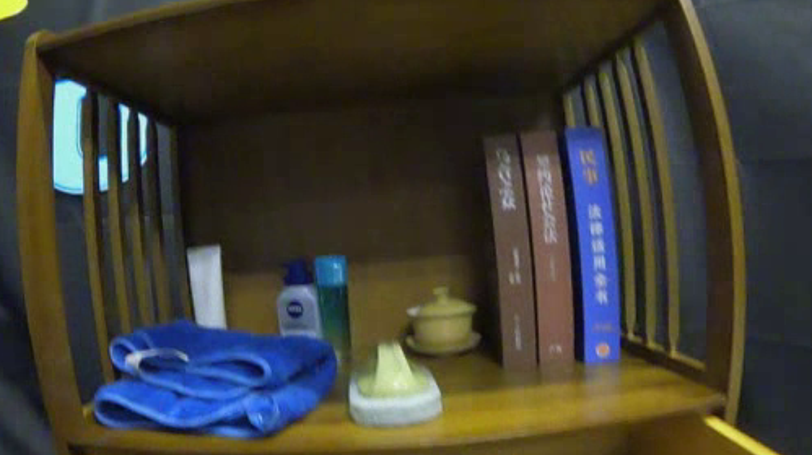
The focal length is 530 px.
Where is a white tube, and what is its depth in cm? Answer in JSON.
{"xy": [205, 286], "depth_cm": 64.3}
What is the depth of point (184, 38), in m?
0.394
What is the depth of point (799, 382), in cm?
69.4
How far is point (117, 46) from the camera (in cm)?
38.4
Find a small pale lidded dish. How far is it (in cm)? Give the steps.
Position in the image: (394, 389)
Endpoints: (350, 383), (436, 383)
Size in the image = 436 - 350 = 86 px
Real size ≈ 6.9 cm
Distance = focal length · real size / size in the image = 530 · 6.9 / 86 = 42.5 cm
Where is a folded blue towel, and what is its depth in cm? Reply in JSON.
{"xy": [212, 379], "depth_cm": 42.4}
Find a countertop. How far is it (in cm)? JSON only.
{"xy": [554, 408], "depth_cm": 39.2}
